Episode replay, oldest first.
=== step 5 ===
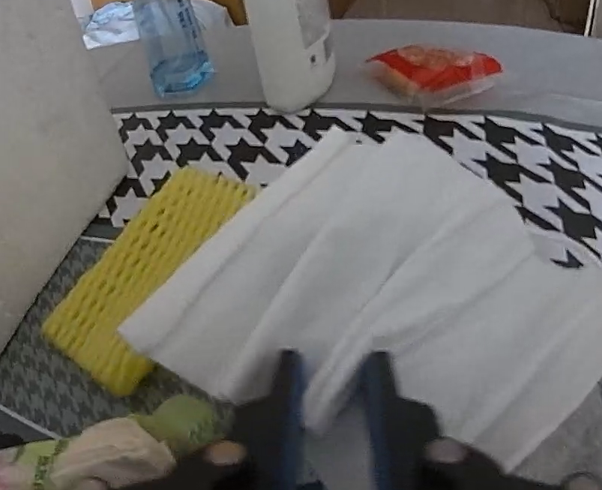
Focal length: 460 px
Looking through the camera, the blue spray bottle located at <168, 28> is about 30 cm away.
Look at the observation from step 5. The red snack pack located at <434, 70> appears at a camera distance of 26 cm.
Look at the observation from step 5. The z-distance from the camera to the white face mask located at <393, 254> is 14 cm.
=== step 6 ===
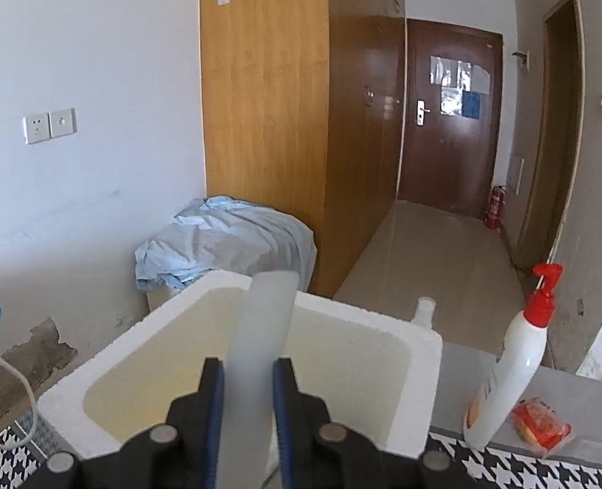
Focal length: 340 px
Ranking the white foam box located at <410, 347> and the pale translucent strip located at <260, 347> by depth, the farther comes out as the white foam box.
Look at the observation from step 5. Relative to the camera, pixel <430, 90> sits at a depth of 25 cm.
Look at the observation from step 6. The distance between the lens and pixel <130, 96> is 104 cm.
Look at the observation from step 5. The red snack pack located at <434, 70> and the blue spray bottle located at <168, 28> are 19 cm apart.
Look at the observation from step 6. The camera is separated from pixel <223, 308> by 24 cm.
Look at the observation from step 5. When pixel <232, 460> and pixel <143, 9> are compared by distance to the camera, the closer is pixel <232, 460>.
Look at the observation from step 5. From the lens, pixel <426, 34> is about 35 cm away.
